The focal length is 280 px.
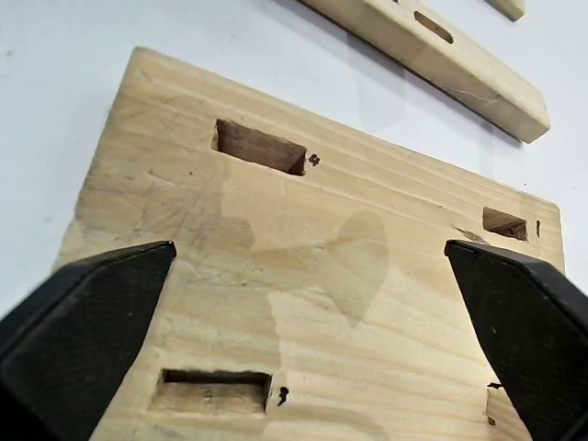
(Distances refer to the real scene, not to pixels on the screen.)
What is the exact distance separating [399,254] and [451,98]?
13.6 centimetres

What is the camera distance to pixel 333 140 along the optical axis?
0.126m

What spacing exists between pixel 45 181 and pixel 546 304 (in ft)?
0.518

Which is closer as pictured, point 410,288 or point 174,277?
point 174,277

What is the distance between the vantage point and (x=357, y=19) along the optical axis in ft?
0.548

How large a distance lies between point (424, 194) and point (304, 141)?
2.51 inches

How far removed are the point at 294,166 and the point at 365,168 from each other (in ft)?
0.107

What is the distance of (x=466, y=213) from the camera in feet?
0.467

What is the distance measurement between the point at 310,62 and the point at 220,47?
49mm

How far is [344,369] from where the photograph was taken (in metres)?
0.106

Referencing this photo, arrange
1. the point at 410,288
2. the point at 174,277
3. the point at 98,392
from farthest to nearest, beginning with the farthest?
the point at 410,288 > the point at 174,277 > the point at 98,392

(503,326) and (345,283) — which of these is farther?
(345,283)

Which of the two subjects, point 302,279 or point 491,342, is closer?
point 491,342

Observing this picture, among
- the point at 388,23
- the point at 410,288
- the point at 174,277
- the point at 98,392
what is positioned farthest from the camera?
the point at 388,23

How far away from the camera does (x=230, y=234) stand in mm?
104

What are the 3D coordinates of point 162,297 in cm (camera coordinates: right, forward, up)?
(-4.7, 9.2, -2.1)

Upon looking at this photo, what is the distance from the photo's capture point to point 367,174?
0.421 feet

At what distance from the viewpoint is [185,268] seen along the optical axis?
3.81 inches

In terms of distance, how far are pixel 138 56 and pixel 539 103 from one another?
0.829 feet

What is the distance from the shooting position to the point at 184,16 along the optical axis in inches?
5.42

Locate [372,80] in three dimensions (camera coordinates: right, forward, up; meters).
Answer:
(0.041, 0.171, 0.094)

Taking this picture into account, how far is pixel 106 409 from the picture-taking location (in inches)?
2.63

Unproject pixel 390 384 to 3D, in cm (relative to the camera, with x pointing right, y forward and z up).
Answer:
(3.4, 11.1, -6.0)
